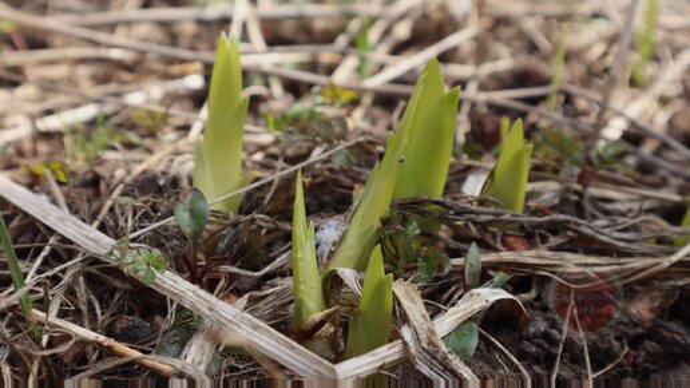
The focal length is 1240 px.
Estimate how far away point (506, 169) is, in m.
0.577
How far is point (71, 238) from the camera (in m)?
0.541
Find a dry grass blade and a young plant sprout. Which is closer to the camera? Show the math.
Dry grass blade: pixel (440, 325), depth: about 49.8 cm
Young plant sprout: pixel (405, 163), depth: about 55.7 cm
Comparison: 49.8 < 55.7
Answer: dry grass blade
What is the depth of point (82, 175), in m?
0.622
